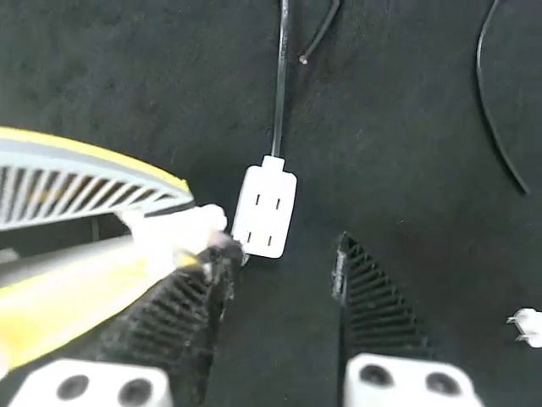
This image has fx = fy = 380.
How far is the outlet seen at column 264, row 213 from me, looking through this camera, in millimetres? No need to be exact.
215 mm

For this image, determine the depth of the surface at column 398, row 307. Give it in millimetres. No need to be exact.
99 mm

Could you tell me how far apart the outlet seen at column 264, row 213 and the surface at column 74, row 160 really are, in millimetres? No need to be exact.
122 mm

